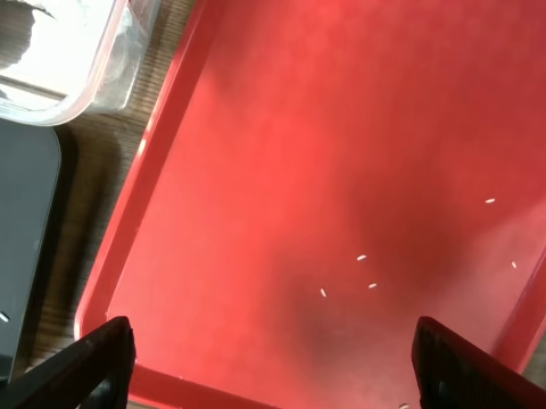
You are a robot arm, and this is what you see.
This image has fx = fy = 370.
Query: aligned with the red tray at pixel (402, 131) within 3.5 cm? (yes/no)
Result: No.
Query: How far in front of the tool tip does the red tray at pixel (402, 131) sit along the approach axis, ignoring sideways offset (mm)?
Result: 165
